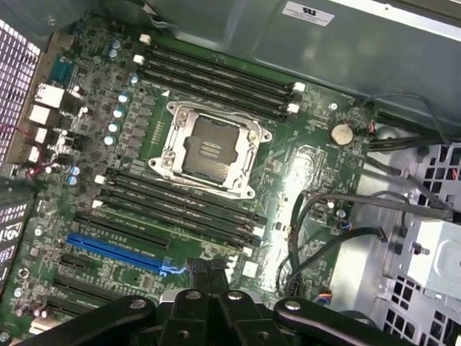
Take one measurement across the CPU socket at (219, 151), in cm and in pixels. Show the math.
Real size ≈ 8.4 cm
Opposite edges: (167, 138), (254, 160)
Size in pixels = sqrt((254 - 167)^2 + (160 - 138)^2) = 90 px
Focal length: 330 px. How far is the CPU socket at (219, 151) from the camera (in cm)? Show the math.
Depth = focal length * real size / size in pixels = 330 * 8.4 / 90 = 30.8 cm
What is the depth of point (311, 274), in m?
0.308
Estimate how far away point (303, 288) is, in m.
0.303
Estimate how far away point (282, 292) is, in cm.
30.6
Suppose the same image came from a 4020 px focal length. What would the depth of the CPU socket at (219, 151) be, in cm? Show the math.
Depth = focal length * real size / size in pixels = 4020 * 8.4 / 90 = 375.2 cm
